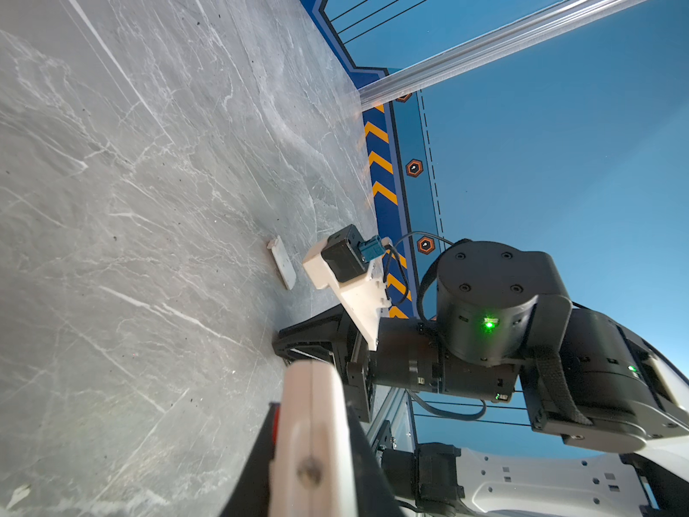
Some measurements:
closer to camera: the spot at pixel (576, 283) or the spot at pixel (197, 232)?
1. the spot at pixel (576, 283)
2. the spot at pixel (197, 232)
2.

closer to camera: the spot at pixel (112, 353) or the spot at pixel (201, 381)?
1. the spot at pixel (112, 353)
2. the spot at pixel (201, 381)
1.

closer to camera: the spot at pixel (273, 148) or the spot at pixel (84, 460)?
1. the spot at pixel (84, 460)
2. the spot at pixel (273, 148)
1.

